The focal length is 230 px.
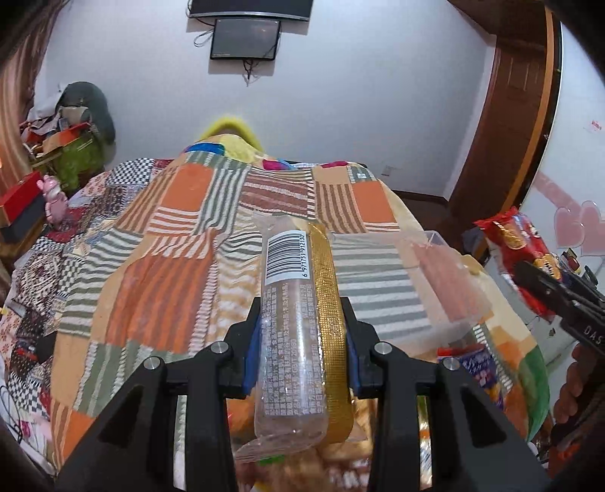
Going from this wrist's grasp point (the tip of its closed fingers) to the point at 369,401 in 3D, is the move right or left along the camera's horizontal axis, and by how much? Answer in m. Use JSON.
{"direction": "right", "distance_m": 0.060}

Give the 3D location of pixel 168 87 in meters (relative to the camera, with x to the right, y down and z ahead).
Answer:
(-0.851, -0.988, 1.026)

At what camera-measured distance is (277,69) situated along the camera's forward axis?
113.7 centimetres

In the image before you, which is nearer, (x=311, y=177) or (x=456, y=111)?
(x=311, y=177)

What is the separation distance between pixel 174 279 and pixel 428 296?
385 mm

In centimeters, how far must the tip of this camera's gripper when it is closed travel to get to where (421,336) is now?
13.2

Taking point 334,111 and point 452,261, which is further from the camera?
point 334,111

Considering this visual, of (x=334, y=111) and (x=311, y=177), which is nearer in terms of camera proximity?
(x=311, y=177)

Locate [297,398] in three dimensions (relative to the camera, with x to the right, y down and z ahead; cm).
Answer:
(-0.2, 5.4, 6.9)

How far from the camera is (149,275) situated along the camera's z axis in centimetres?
31.5

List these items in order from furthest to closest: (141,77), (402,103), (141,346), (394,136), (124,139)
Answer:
(394,136)
(402,103)
(124,139)
(141,77)
(141,346)

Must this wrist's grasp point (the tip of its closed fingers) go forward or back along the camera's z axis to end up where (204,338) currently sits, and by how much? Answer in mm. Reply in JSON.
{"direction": "forward", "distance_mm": 122}

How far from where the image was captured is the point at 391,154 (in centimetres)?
170.7

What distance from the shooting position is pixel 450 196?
2.00 metres

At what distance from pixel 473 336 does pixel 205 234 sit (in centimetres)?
50.9

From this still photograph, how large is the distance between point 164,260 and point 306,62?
1.44m

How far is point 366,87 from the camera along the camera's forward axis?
130.8 centimetres

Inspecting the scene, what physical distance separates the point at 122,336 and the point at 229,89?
1.45 metres

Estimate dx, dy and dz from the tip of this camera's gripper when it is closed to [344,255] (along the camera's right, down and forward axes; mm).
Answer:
(66, -18, 240)

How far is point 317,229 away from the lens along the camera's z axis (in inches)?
5.18

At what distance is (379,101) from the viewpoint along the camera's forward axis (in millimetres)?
1392

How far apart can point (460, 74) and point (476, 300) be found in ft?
6.96

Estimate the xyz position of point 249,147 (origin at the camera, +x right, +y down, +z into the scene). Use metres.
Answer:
(-0.201, -0.361, 0.798)

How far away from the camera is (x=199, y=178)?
0.59 m

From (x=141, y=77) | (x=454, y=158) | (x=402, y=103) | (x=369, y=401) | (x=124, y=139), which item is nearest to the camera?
(x=369, y=401)

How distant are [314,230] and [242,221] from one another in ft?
1.34

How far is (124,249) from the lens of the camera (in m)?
0.39
